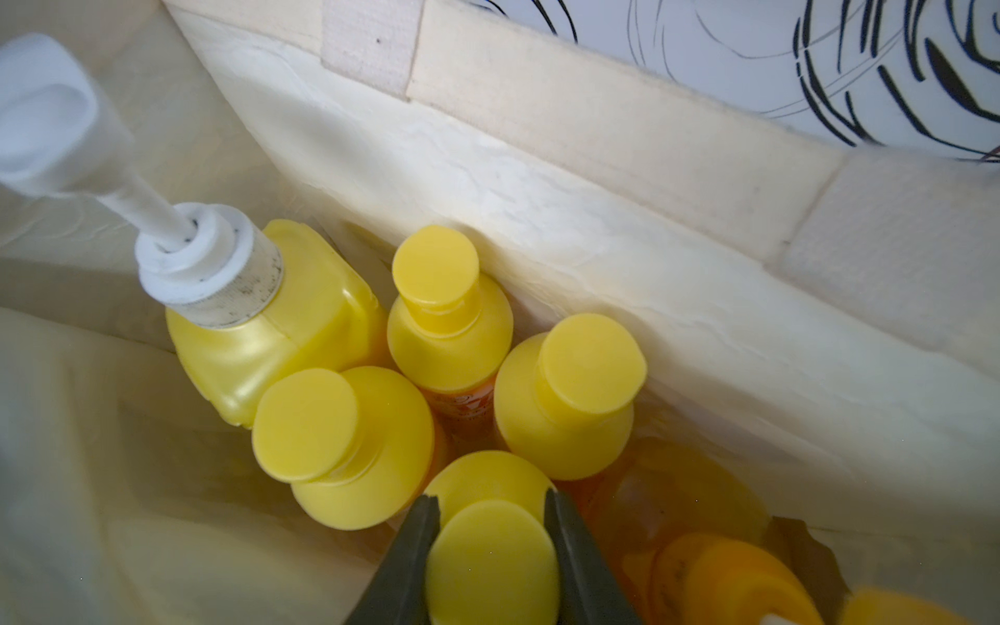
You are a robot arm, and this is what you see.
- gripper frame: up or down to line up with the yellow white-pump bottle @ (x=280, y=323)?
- You'd move up.
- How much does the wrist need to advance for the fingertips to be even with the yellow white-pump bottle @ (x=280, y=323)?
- 4.6 cm from the fingertips.
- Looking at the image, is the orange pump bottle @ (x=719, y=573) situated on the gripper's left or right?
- Looks like right.
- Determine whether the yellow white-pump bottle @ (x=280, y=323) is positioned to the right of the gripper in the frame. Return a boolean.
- false
